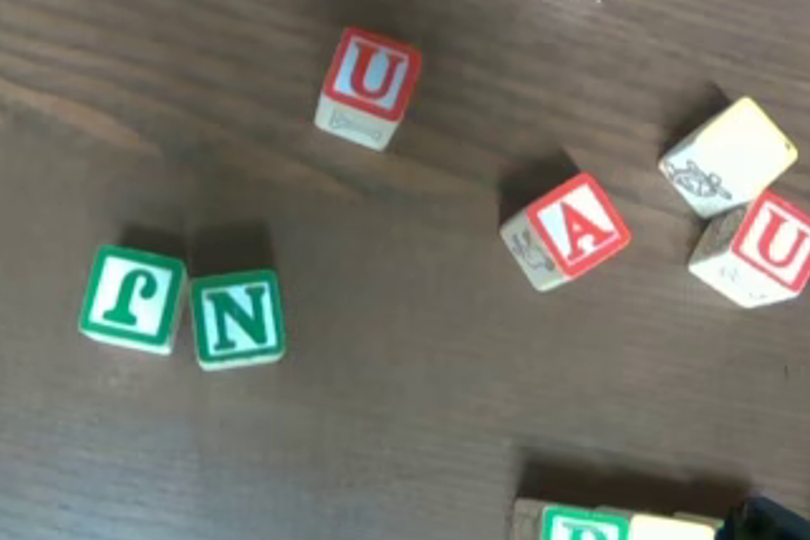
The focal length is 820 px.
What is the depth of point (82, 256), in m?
0.304
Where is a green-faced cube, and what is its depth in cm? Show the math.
Location: (135, 288)
Endpoints: (124, 344), (144, 253)
Span in pixels = sqrt((144 - 124)^2 + (344 - 253)^2) = 93 px
True span: about 3.1 cm
Depth = focal length * true span / span in pixels = 820 * 3.1 / 93 = 27.3 cm
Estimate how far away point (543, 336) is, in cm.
31.3
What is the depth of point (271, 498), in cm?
29.3
